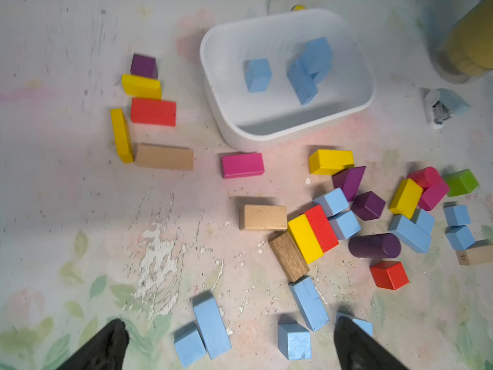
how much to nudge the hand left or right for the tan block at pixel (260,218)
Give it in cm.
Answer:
It's 4.0 cm to the right.
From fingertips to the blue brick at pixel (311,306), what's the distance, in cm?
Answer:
23.0 cm in a straight line.
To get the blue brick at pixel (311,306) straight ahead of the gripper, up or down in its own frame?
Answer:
You'd move down.
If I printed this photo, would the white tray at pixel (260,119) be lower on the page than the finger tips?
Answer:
No.
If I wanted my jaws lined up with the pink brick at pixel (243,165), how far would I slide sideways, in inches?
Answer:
Just about 0.8 in to the right.
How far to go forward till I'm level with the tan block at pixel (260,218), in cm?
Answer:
17.4 cm.
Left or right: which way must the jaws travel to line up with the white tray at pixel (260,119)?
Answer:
Looks like right.
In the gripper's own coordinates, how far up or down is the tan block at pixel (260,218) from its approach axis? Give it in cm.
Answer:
The up/down move of the end effector in its own frame that lines it up with the tan block at pixel (260,218) is 5.8 cm down.
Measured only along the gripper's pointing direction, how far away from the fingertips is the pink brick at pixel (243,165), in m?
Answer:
Around 0.227 m to go.
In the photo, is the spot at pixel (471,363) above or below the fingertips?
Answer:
In the photo, the spot at pixel (471,363) is below the fingertips.
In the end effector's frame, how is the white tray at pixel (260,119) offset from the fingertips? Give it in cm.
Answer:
It's 4.9 cm to the right, 4.0 cm up and 28.9 cm forward in the gripper's frame.
